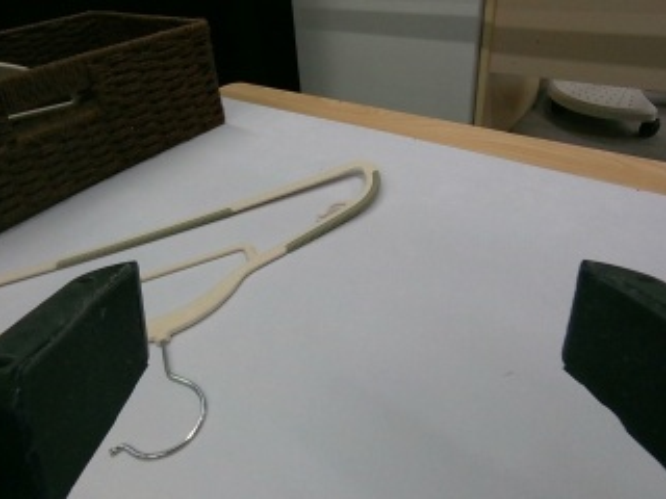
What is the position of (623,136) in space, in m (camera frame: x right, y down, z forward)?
(1.041, -0.407, 1.657)

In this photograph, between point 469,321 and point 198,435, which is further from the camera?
point 469,321

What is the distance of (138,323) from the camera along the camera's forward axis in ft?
0.285

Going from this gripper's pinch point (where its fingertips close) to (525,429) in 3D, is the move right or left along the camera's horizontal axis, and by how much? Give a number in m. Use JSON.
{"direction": "right", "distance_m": 0.088}

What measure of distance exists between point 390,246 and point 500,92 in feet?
4.752

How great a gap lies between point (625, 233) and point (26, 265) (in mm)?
460

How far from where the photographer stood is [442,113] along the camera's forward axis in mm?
1571

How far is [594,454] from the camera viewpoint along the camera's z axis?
0.677ft

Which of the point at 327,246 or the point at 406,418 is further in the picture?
the point at 327,246

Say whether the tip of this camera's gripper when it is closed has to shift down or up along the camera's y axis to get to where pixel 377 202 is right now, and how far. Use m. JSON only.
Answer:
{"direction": "up", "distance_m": 0.046}

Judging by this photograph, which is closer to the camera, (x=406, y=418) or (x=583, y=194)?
(x=406, y=418)

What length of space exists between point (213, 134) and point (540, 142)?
1.196 ft

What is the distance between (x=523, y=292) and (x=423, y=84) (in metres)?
1.404

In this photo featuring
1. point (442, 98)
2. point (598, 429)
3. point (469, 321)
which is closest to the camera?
point (598, 429)

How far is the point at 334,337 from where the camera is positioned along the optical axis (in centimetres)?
27.4

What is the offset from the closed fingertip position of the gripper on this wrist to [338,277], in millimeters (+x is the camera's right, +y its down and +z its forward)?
(-1, 13, 203)

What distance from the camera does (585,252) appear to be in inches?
12.27

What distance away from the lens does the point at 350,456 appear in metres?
0.215

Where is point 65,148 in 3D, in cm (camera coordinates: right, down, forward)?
(-25.7, -9.7, 42.2)

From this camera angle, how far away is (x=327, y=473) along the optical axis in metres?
0.210

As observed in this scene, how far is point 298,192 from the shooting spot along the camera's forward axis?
41.0 cm

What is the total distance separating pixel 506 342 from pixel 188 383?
0.598 ft

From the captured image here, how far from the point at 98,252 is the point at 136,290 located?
1.029 feet

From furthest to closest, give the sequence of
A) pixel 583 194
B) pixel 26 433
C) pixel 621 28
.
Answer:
pixel 621 28 → pixel 583 194 → pixel 26 433

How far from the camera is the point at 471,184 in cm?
39.4

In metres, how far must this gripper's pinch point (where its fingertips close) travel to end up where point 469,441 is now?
0.147

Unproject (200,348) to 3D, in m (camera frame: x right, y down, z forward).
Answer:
(-0.082, 0.061, 0.277)
